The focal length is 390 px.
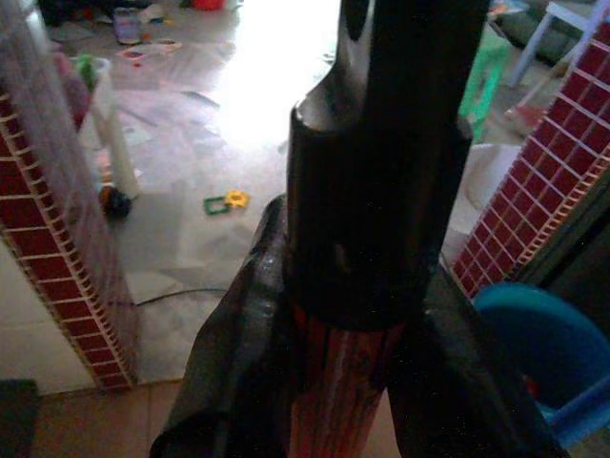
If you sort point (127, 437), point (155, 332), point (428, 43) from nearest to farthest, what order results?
1. point (428, 43)
2. point (127, 437)
3. point (155, 332)

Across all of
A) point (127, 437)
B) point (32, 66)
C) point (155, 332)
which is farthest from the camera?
point (155, 332)

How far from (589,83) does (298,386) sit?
0.848 m

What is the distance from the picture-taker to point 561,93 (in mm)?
744

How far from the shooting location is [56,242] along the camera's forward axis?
1.581ft

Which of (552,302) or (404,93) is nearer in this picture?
(404,93)

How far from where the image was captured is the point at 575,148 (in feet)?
2.375

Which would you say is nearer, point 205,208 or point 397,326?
point 397,326

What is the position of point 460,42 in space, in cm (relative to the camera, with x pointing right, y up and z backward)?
(2.2, 2.6, -5.5)

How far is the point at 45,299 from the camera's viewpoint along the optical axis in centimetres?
55.1

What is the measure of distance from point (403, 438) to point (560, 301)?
2.826 feet

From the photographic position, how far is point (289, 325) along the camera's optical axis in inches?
2.45

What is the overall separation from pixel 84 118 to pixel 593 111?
3.083ft

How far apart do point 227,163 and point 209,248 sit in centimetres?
39.0

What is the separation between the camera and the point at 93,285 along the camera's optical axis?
1.895 feet

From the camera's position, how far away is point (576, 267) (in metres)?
0.868

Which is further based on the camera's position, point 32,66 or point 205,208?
point 205,208

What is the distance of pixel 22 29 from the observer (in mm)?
418

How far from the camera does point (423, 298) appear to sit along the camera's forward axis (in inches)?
2.52

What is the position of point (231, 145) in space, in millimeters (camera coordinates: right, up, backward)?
(-279, 297, -1424)

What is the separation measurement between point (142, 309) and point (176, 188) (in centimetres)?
44.0

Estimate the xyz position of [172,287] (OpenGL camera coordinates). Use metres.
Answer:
(-0.334, -0.152, -0.965)

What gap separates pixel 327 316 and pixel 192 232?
108.7 cm
